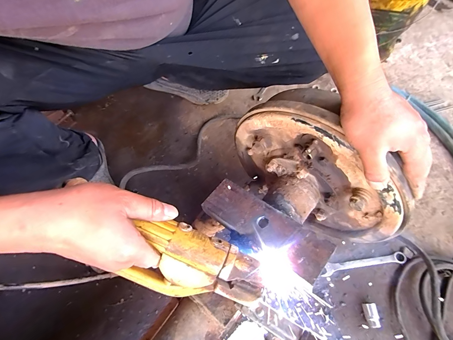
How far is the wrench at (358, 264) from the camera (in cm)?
52.0
